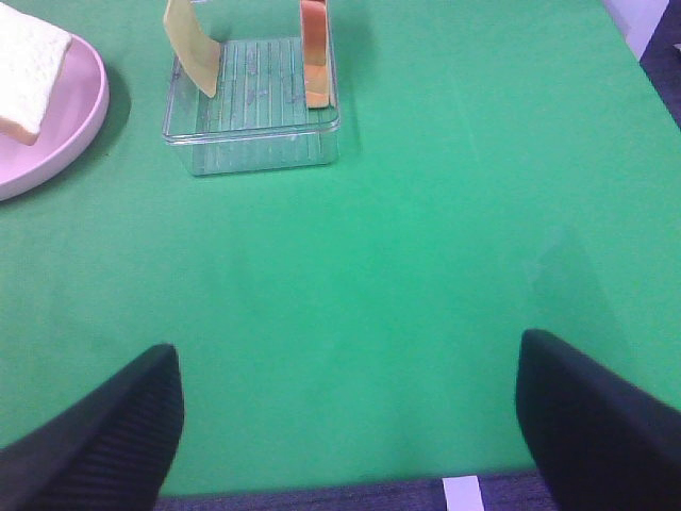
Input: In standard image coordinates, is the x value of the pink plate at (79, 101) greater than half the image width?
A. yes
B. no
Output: B. no
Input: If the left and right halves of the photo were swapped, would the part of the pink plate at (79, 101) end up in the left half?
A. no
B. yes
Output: A. no
